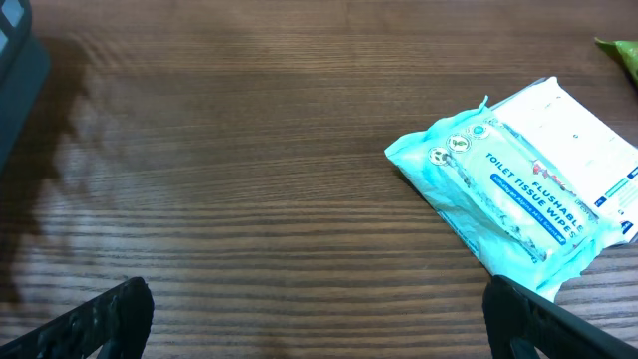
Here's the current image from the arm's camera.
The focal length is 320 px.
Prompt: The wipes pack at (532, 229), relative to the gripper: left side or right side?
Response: right

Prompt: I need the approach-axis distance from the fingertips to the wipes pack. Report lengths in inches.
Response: 2.9

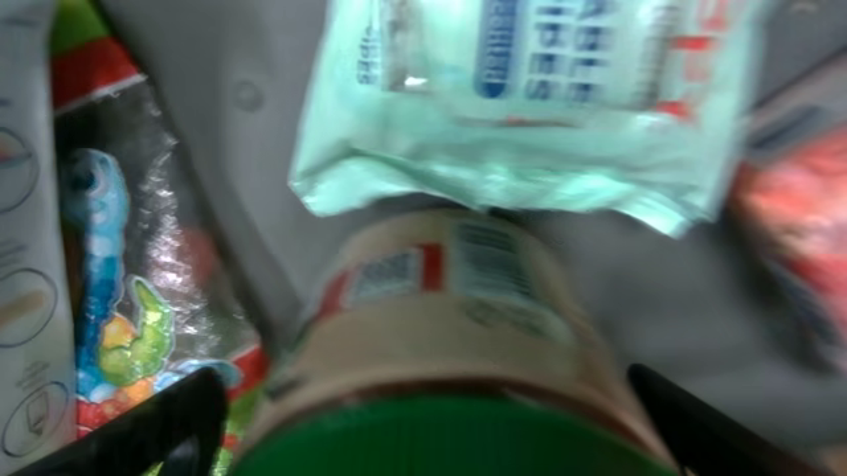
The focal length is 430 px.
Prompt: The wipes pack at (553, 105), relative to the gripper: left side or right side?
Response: right

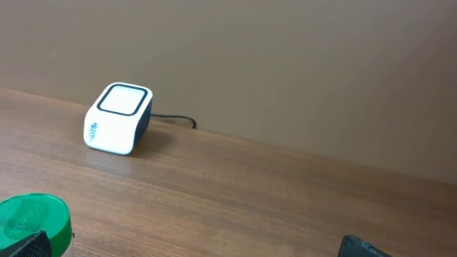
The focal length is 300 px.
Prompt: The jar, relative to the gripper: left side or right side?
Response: left

